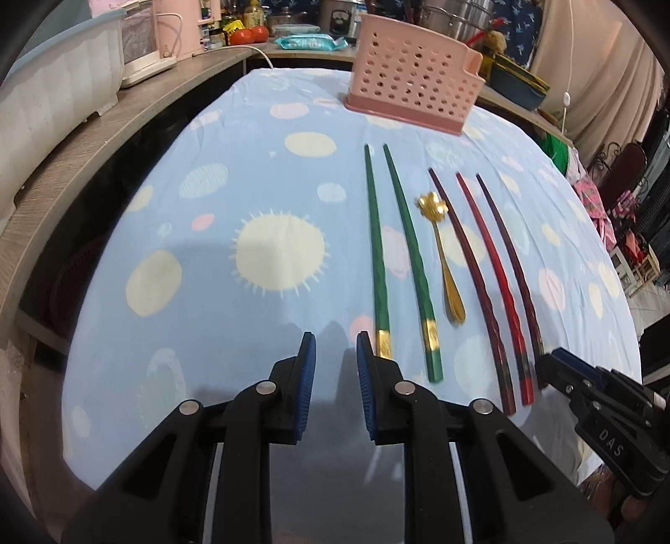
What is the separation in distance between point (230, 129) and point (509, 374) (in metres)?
0.351

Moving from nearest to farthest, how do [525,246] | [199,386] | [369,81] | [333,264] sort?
[199,386] < [333,264] < [525,246] < [369,81]

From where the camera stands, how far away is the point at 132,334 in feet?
0.404

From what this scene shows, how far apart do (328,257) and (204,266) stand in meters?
0.084

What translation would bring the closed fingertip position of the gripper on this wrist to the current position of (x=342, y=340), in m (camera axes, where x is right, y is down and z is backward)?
(0.004, 0.004, -0.012)

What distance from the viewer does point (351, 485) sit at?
99 mm

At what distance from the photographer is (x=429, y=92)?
0.880 feet

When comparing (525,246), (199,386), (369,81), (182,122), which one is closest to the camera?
(199,386)

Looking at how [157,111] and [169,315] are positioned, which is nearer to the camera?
[169,315]

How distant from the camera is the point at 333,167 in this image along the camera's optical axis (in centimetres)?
22.3

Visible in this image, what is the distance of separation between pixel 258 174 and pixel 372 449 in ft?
0.720

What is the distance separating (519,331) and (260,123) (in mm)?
330

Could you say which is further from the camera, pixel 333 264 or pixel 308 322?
pixel 333 264

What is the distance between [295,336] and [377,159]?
190 millimetres

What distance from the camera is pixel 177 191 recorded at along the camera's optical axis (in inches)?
7.44

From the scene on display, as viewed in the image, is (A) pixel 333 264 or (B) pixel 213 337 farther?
(A) pixel 333 264

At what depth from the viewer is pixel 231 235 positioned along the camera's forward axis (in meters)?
0.171

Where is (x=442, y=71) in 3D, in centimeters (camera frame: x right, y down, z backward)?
(14.0, -26.2, -23.9)

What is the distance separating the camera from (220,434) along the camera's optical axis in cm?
6.2

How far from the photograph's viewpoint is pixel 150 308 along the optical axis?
0.440ft

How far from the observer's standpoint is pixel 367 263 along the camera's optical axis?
0.565ft

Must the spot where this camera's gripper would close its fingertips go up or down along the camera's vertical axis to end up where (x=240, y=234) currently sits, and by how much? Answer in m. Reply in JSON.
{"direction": "up", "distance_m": 0.061}

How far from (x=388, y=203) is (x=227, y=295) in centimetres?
14.4

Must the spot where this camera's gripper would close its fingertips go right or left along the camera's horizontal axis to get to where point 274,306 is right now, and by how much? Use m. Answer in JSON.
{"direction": "left", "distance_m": 0.035}

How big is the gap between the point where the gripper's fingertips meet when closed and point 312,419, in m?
0.046

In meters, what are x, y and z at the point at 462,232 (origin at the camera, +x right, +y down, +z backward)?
(0.108, -0.033, -0.199)

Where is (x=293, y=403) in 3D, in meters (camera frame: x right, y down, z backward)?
(-0.013, 0.042, -0.074)
